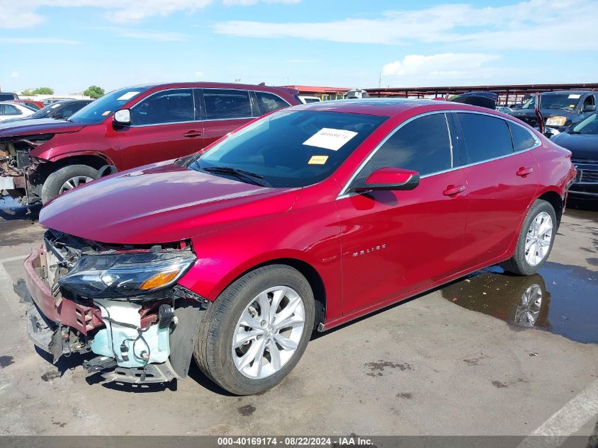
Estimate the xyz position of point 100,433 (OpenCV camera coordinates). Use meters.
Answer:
(-1.04, 1.10, 2.65)

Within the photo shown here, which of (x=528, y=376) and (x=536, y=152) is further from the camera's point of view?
(x=536, y=152)

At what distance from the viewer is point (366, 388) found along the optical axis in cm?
311

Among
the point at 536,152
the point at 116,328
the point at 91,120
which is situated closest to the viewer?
the point at 116,328

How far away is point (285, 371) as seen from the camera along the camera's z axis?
10.2 feet

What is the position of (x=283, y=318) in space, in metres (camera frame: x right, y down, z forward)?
(-0.10, 0.56, 3.01)

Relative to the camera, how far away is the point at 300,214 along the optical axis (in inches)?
117

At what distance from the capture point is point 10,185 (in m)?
6.43

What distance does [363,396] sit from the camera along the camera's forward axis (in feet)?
9.91

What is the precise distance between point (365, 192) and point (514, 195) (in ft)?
6.03

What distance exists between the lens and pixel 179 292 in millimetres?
2544

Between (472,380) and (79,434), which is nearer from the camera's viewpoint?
(79,434)

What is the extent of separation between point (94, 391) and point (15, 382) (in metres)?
0.53

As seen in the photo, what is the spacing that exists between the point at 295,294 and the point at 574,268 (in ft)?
12.6

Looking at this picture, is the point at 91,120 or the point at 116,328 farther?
the point at 91,120

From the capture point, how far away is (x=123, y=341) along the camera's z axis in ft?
8.58

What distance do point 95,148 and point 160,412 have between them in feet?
15.2

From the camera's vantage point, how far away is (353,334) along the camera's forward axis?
383 centimetres

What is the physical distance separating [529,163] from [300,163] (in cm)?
239

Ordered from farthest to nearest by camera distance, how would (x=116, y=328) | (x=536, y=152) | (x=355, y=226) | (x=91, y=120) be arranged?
(x=91, y=120) > (x=536, y=152) > (x=355, y=226) > (x=116, y=328)

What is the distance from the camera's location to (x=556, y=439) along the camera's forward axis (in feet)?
8.81

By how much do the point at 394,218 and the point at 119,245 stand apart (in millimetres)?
1762

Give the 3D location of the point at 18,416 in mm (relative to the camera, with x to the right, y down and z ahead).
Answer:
(-1544, 1062, 2778)
